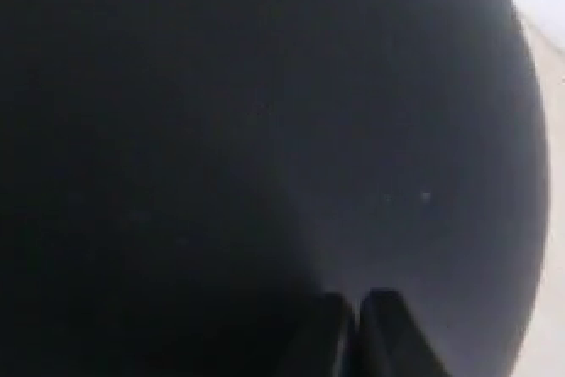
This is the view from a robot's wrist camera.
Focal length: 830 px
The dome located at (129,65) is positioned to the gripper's left.
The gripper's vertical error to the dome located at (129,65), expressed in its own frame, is 4.2 cm up.
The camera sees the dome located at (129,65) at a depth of 10.8 cm.
